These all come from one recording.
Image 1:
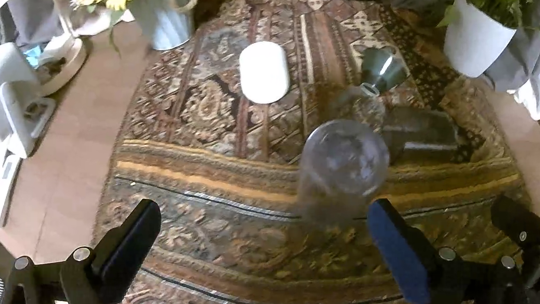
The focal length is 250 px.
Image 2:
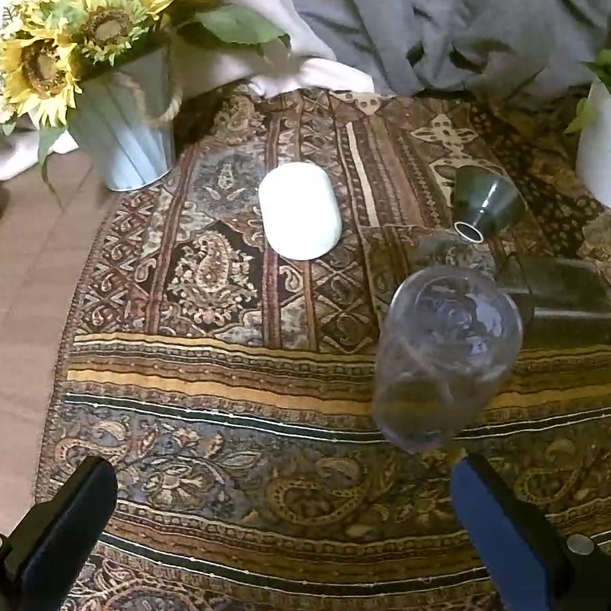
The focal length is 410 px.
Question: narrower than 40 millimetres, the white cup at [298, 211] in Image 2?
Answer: no

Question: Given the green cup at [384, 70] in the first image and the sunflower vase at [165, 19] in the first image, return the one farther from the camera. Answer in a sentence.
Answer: The sunflower vase is further away.

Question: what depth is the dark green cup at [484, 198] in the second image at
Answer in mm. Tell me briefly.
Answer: 321 millimetres or so.

